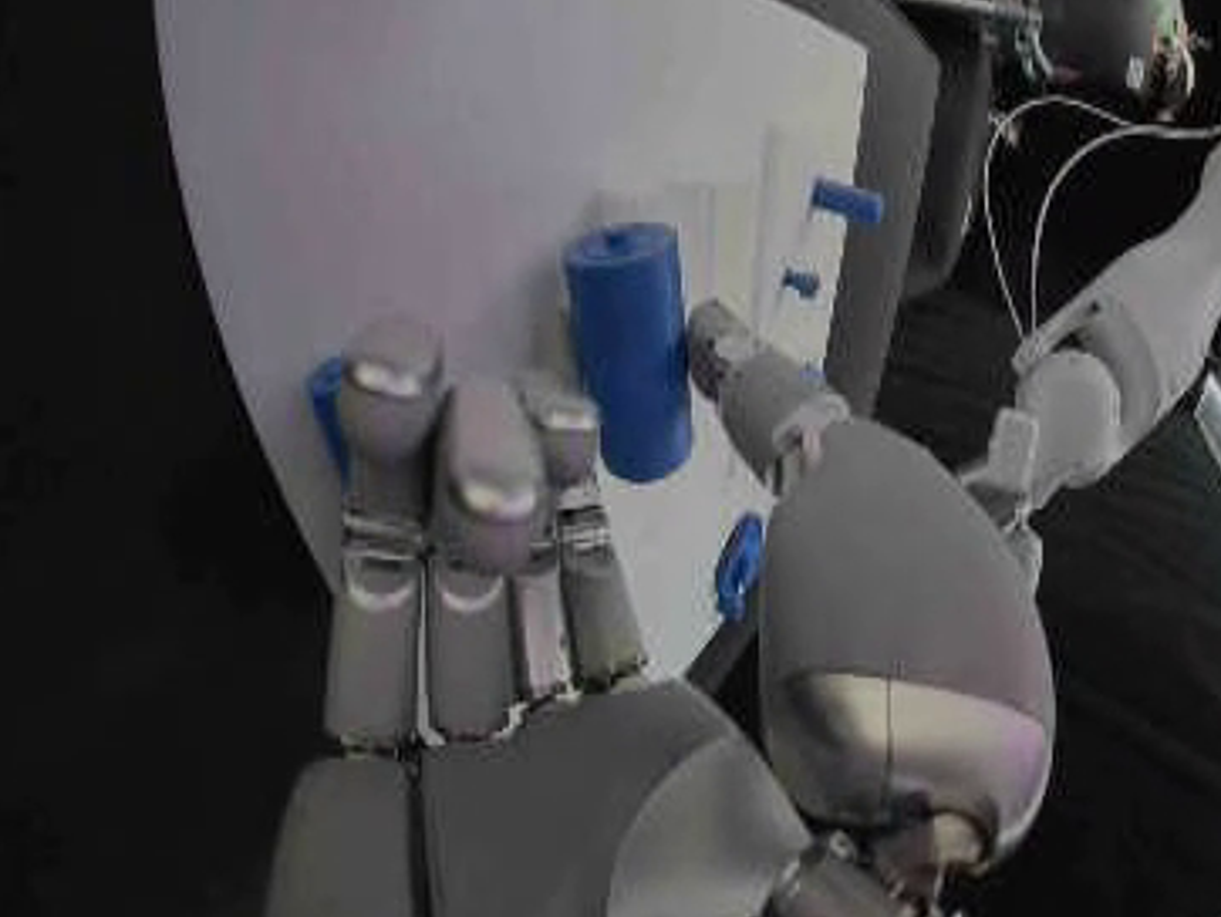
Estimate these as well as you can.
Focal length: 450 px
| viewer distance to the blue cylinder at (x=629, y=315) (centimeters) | 12.5 |
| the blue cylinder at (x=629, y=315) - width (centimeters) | 3.2 |
